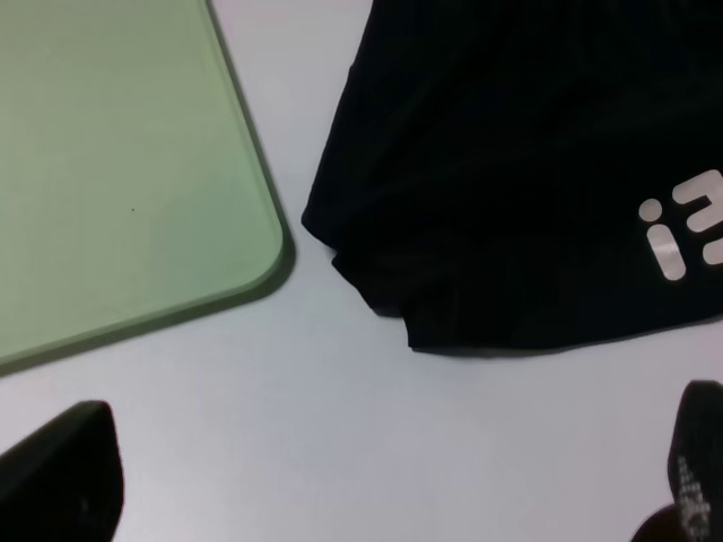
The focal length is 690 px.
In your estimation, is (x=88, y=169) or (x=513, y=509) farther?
(x=88, y=169)

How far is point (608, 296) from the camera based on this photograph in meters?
0.392

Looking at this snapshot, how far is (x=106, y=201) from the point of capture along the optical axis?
43.0 cm

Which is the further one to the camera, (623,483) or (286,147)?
(286,147)

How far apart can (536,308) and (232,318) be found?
0.569 feet

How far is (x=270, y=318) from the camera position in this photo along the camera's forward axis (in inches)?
15.61

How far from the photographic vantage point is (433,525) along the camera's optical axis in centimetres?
33.8

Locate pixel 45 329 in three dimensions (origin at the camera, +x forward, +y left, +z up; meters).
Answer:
(0.389, 0.176, -0.035)

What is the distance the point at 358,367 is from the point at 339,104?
178 mm

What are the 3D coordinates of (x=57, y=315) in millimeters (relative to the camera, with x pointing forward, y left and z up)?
(393, 172, -28)

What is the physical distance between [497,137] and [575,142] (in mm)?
52

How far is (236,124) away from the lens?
1.500ft

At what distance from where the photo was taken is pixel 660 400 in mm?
367

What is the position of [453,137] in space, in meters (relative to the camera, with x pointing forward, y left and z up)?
(0.442, -0.060, 0.083)

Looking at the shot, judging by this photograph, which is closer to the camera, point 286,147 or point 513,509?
point 513,509

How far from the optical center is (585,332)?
38.4 cm

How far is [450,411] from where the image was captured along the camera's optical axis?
14.41 inches

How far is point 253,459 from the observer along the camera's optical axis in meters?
0.356

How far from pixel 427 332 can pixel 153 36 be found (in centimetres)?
30.0

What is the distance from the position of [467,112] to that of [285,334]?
0.615 ft

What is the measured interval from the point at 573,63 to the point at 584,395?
0.219 metres
